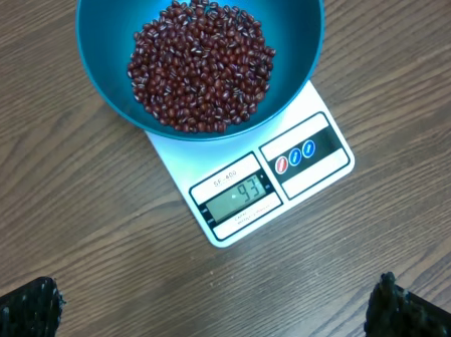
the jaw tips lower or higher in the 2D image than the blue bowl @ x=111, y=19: Lower
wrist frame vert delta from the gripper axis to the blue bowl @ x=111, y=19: Up 7 centimeters
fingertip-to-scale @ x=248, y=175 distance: 20 centimeters
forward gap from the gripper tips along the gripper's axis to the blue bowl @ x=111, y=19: 21 centimeters
